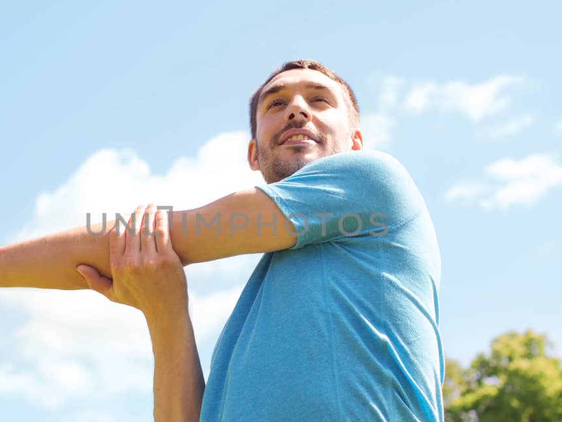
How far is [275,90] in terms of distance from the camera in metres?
2.34

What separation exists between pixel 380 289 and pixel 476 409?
1417 inches

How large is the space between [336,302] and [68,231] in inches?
33.8

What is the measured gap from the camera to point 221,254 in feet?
6.29

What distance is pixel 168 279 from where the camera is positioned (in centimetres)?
192

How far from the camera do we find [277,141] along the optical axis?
7.44 feet

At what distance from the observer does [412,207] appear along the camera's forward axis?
1.98 metres

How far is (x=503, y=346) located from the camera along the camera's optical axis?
37.7 metres

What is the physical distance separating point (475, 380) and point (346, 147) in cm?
3833

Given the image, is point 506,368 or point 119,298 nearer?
point 119,298

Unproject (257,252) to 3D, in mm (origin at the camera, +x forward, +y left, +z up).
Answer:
(1866, 62, -107)

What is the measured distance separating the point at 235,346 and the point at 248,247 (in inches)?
9.9

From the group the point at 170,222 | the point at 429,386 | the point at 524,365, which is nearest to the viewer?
the point at 429,386

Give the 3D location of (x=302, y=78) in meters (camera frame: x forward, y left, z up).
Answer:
(2.34, -0.07, 0.43)

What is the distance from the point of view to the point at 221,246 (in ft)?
6.24

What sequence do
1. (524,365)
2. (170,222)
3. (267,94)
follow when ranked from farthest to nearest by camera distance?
(524,365) → (267,94) → (170,222)

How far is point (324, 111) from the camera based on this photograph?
2.32m

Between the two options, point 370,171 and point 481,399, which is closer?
point 370,171

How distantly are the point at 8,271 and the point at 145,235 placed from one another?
45 cm

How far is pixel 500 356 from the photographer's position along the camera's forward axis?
3748 cm

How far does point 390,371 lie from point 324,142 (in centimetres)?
89

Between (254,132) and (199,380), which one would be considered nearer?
(199,380)

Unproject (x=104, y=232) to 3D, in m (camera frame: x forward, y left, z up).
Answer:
(2.05, 0.51, -0.06)
